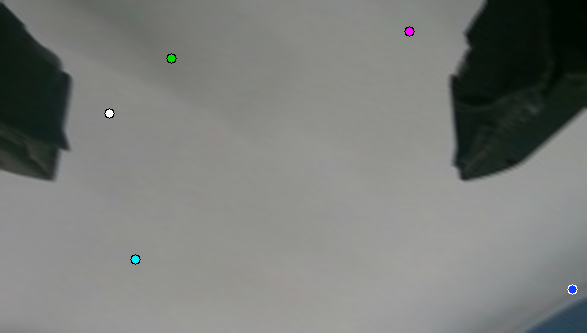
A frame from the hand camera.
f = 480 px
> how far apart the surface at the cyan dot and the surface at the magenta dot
roughly 11.3 cm
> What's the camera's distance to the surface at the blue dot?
roughly 20.3 cm
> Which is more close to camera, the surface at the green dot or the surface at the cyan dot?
the surface at the green dot
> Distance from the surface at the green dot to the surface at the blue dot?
roughly 18.9 cm
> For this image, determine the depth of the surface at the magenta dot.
roughly 13.9 cm
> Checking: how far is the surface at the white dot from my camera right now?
roughly 13.7 cm
